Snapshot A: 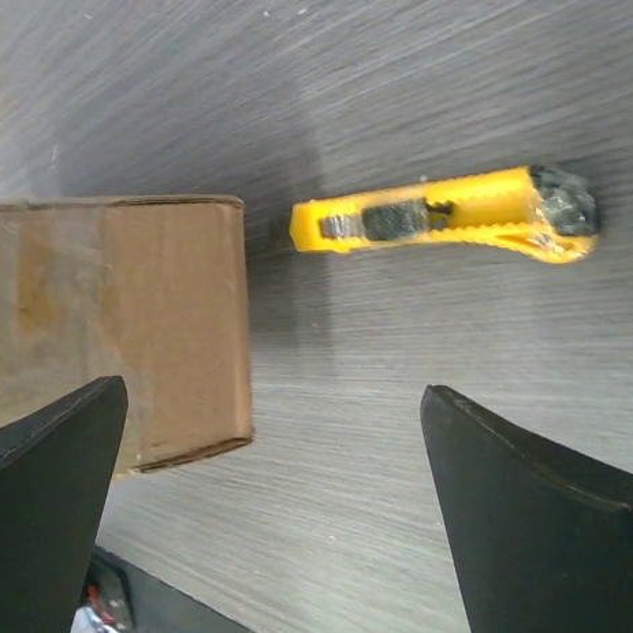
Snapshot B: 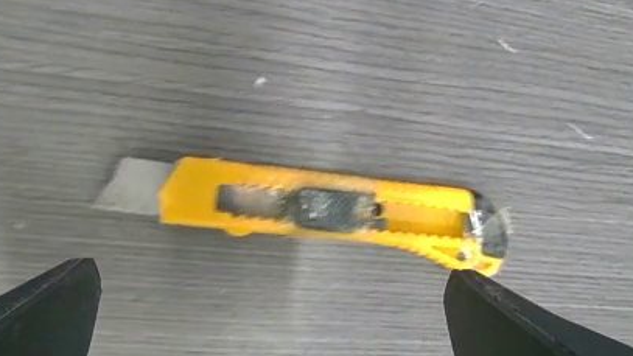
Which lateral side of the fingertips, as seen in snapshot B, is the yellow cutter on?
Right
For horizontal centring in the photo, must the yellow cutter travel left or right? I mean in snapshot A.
Left
